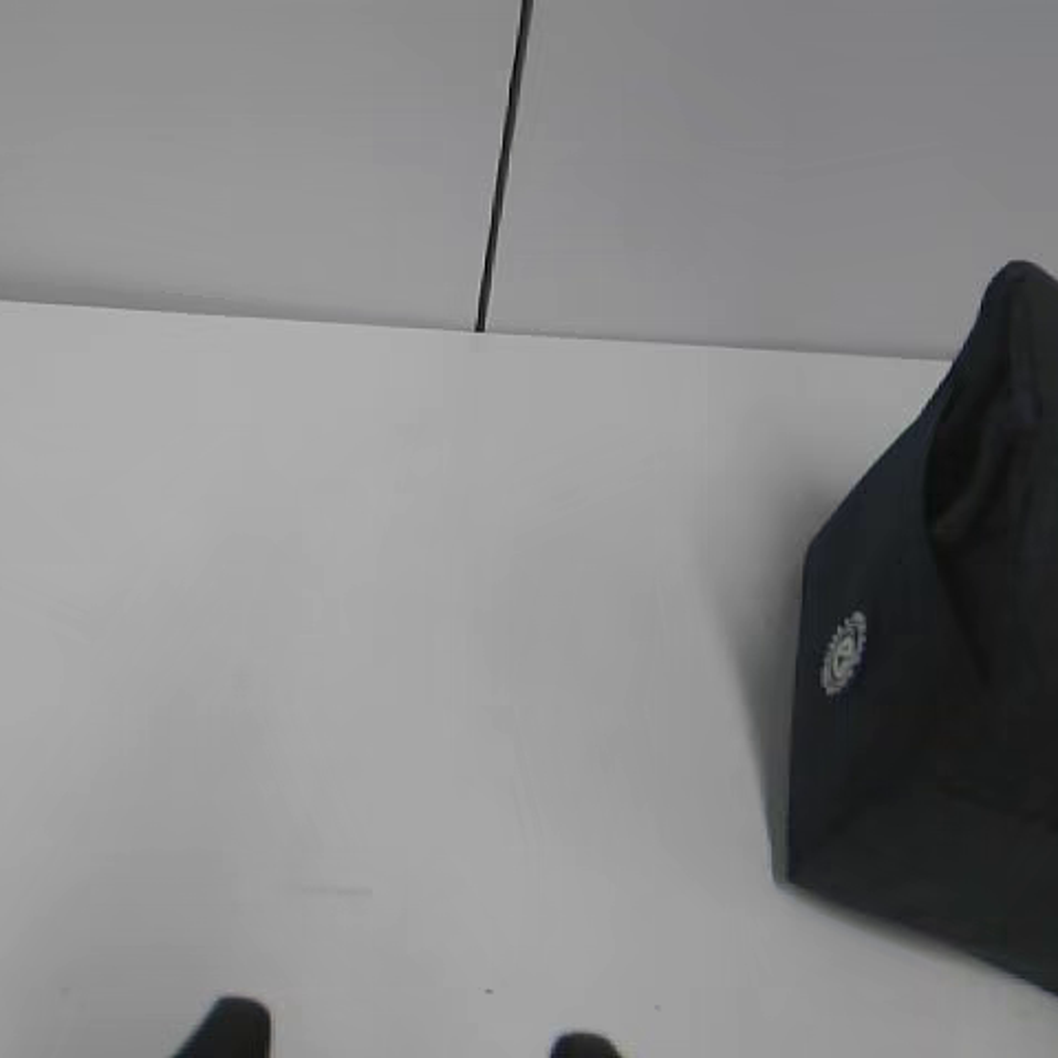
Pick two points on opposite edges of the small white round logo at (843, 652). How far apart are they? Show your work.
Real span ≈ 3.0 cm
Opposite edges: (829, 695), (857, 612)
Span in the image = √((857 - 829)² + (695 - 612)²) = 88 px
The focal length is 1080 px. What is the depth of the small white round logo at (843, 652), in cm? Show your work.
Depth = focal length · real span / span in the image = 1080 · 3.0 / 88 = 36.8 cm
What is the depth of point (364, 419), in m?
0.533
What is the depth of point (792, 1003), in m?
0.331
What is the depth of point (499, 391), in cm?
55.5
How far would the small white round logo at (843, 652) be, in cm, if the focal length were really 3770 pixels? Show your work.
Depth = focal length · real span / span in the image = 3770 · 3.0 / 88 = 128.5 cm
